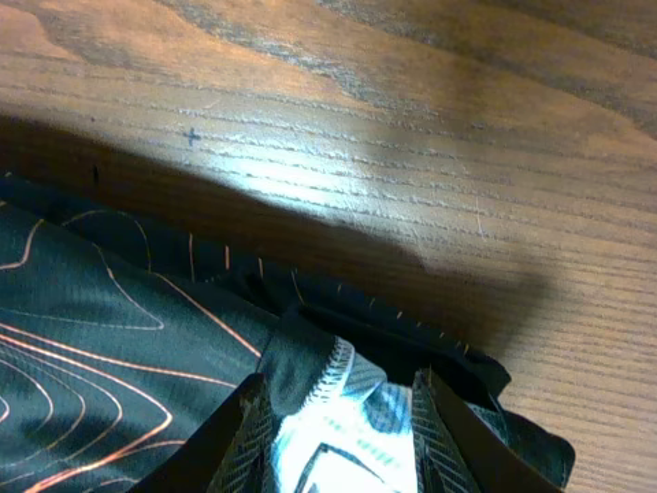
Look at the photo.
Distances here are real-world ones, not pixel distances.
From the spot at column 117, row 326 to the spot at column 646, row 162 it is 16.3 centimeters.
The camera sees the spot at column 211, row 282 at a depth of 14.2 centimeters.
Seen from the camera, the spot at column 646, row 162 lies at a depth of 12.7 centimeters.
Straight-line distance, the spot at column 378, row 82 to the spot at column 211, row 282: 7.9 centimeters.
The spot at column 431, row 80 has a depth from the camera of 12.7 centimeters.
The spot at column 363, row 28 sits 12.4 centimeters from the camera.
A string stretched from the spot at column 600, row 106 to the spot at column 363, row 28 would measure 7.1 centimeters.
